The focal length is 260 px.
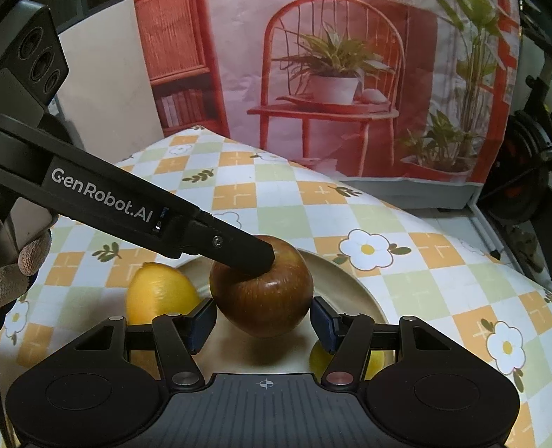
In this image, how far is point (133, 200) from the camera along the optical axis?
67mm

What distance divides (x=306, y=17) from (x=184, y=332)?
2.414ft

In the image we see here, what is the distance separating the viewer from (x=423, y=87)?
2.087 ft

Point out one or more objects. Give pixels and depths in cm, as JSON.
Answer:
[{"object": "small yellow-green fruit", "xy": [319, 358], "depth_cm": 14.0}, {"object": "plate", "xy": [349, 286], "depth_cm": 18.9}, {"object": "red printed backdrop", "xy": [328, 82], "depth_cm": 65.3}, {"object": "apple", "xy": [266, 296], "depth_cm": 11.9}, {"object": "yellow lemon", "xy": [159, 296], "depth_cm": 15.1}]

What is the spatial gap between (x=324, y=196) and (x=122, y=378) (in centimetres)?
29.9

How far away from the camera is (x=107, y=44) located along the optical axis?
2.362 ft

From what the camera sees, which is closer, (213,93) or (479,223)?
(213,93)

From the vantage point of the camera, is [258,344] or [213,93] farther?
[213,93]

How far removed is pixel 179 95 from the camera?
0.654m

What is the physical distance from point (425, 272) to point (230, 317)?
0.195 meters

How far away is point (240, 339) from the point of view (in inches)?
7.09

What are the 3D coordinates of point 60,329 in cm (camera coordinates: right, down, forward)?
(-21.8, 10.4, 18.1)

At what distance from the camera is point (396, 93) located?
2.171ft

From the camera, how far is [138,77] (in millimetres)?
852

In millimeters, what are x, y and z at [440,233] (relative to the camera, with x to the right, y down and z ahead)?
(197, 9, 268)

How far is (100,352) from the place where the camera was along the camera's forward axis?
0.186ft

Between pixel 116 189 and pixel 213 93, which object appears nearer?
pixel 116 189

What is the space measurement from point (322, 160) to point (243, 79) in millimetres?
354
